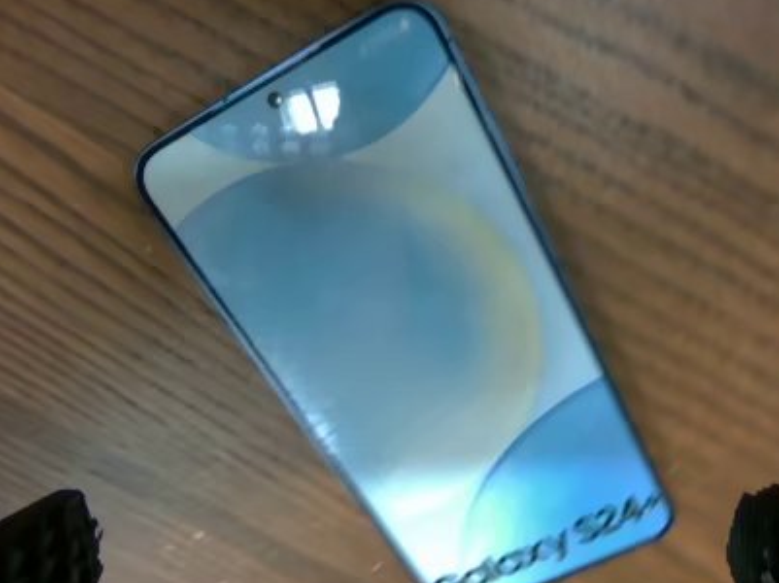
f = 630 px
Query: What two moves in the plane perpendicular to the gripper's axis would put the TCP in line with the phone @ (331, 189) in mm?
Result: left 15, up 34
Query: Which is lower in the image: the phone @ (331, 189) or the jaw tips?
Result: the jaw tips
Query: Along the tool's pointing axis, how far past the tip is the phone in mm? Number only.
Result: 64
